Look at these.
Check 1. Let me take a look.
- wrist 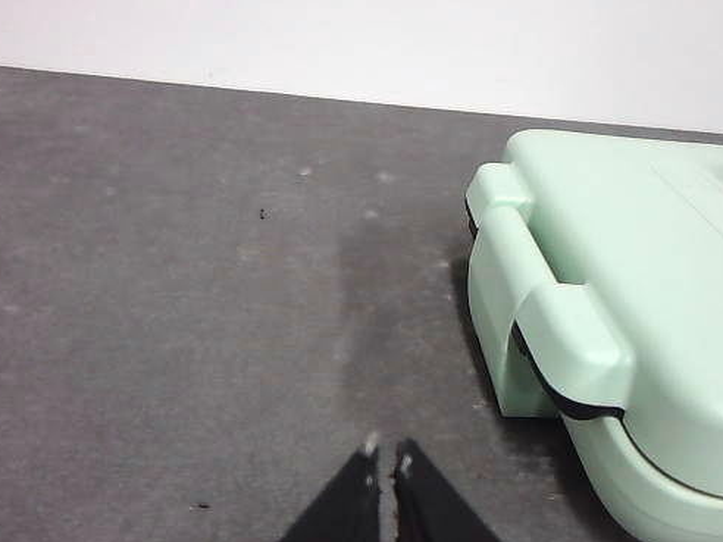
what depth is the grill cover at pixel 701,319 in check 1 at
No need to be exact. 9 inches
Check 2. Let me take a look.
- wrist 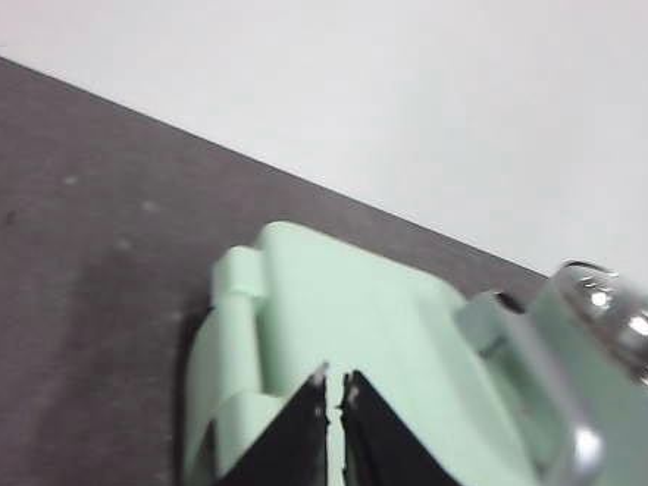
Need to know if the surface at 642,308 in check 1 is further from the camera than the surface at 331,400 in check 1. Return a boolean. False
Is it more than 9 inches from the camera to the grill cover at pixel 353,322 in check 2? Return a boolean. True
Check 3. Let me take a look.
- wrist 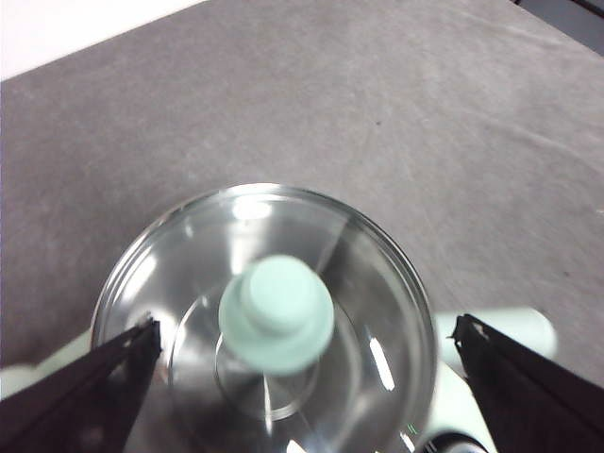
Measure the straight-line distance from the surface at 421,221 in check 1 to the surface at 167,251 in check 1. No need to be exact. 7 inches
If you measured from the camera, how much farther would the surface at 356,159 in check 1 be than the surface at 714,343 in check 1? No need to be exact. 13 inches
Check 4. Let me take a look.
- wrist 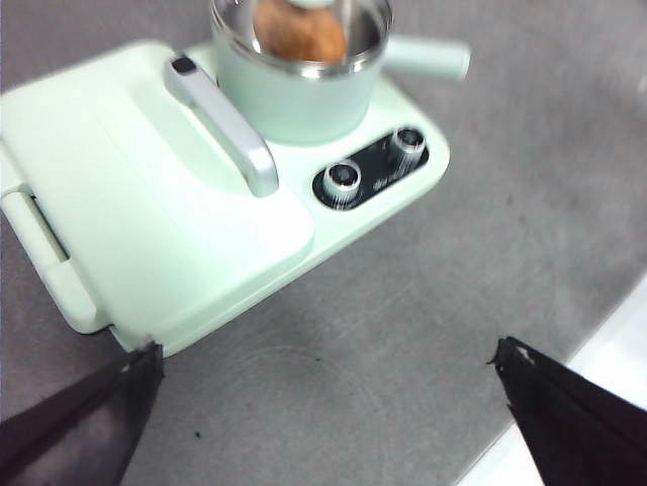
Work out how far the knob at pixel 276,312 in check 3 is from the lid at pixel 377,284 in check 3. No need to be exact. 3 inches
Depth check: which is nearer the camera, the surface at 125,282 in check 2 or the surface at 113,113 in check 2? The surface at 125,282 in check 2
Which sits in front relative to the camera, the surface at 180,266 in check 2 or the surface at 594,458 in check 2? The surface at 594,458 in check 2
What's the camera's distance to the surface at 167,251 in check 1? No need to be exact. 16 inches
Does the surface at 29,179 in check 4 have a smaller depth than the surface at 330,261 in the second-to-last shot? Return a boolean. False
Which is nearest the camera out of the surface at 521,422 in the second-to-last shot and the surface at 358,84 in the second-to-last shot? The surface at 521,422 in the second-to-last shot
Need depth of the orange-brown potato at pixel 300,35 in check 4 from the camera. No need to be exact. 15 inches
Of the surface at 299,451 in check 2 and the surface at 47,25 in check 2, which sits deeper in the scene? The surface at 47,25 in check 2
